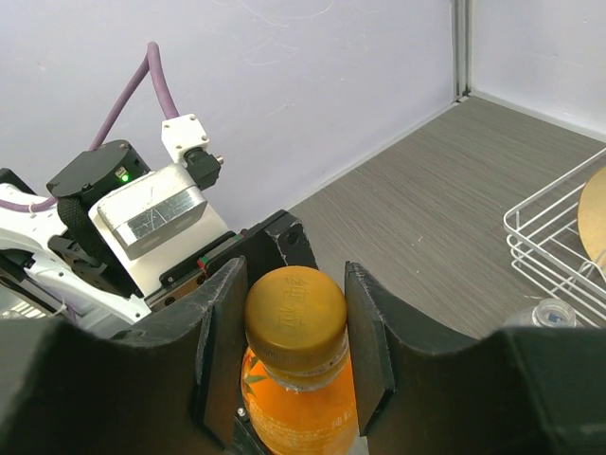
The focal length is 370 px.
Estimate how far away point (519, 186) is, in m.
0.634
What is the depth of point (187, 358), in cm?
7.0
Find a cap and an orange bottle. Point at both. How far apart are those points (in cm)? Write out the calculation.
Cap: pixel (295, 313), depth ≈ 12.9 cm
Orange bottle: pixel (297, 379), depth ≈ 14.1 cm
Gap in the image plane ≈ 2.8 cm
Depth gap = 14.1 − 12.9 = 1.2 cm
Distance = √(gap in the image plane² + depth gap²) = √(2.8² + 1.2²) = 3.0 cm
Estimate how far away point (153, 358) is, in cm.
5.5
